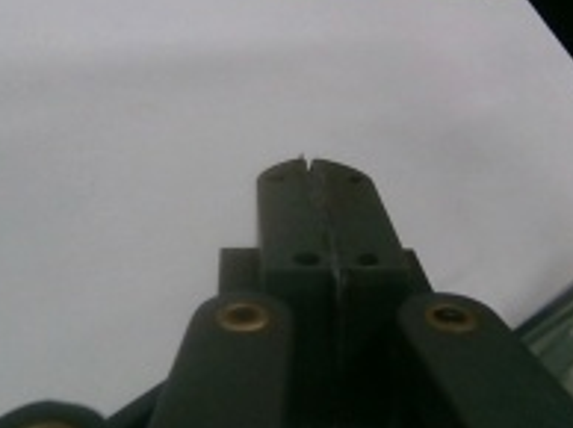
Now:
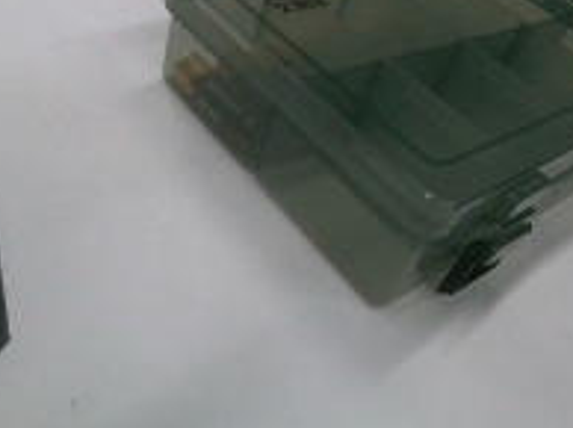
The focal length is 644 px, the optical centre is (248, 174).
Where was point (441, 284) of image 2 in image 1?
out of view
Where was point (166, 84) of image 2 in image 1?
out of view
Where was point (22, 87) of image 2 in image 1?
out of view
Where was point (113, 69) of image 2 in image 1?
out of view
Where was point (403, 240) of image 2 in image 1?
out of view
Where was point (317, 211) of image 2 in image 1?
out of view
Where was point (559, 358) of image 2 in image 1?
out of view
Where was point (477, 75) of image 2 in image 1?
out of view
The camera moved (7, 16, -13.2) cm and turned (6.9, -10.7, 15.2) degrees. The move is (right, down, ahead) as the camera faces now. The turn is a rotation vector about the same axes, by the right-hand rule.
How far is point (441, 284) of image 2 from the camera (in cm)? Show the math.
In image 1: out of view, so can't triangulate
Estimated depth ≈ 20.2 cm
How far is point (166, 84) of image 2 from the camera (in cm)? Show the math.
In image 1: out of view, so can't triangulate
Estimated depth ≈ 25.2 cm
